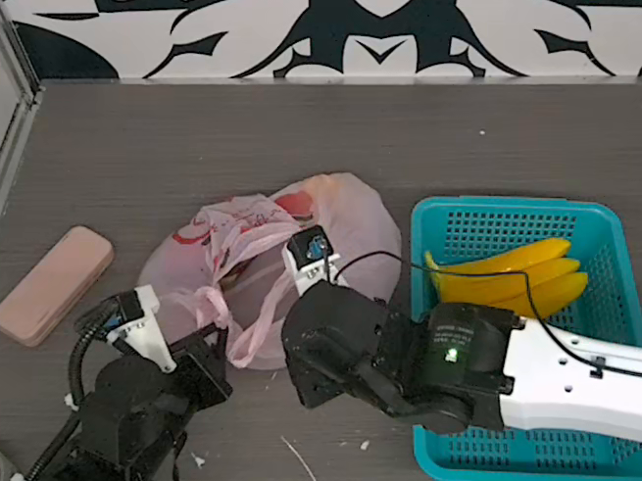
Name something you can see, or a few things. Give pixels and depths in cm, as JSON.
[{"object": "pink case", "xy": [34, 307], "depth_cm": 94.4}]
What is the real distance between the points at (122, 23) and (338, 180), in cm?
46.6
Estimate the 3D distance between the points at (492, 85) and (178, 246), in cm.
61.7
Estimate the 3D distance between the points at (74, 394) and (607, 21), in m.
0.968
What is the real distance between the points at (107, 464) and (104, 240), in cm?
43.9
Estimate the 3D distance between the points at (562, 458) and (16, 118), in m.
1.000
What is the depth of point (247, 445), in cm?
86.9
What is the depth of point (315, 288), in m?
0.558
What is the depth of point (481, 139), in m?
1.193
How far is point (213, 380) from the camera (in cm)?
72.4
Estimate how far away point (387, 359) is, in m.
0.535
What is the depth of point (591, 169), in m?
1.140
